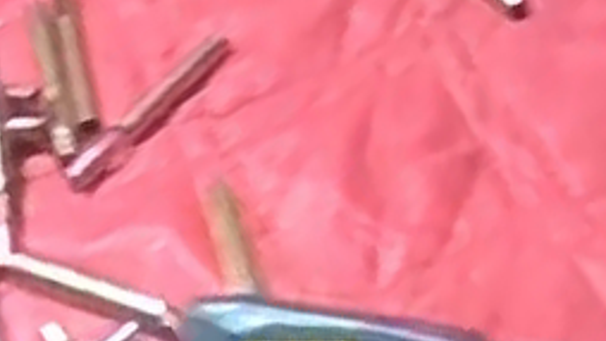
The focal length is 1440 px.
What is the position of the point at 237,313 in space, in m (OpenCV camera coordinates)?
(-0.015, 0.032, 0.327)

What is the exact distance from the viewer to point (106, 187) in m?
0.531

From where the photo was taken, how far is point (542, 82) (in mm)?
551

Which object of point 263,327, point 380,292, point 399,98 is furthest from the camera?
point 399,98

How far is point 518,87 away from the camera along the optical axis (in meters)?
0.551

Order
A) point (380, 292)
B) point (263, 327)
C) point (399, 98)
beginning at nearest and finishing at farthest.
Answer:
point (263, 327), point (380, 292), point (399, 98)

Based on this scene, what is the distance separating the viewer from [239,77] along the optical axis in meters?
0.561

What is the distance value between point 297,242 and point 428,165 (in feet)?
0.189

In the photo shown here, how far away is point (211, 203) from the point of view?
0.522 m

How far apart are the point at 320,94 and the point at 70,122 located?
95 mm

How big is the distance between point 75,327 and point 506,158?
0.548 feet

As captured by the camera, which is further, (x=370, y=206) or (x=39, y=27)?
(x=39, y=27)

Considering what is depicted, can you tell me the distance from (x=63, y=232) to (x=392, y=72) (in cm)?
14.1

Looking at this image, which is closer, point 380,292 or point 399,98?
point 380,292

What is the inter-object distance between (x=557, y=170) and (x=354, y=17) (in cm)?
11.1

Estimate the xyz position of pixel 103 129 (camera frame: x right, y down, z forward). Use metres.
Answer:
(-0.074, -0.015, 0.544)

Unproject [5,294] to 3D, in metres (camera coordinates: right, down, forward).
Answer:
(-0.101, 0.042, 0.500)

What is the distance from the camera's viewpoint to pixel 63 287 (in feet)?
1.634

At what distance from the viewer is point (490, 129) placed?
537 millimetres

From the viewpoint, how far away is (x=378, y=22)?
58.0 centimetres

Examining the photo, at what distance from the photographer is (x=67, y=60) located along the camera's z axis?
1.870 ft

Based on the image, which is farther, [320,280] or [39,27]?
[39,27]

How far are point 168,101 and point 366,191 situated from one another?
91 mm
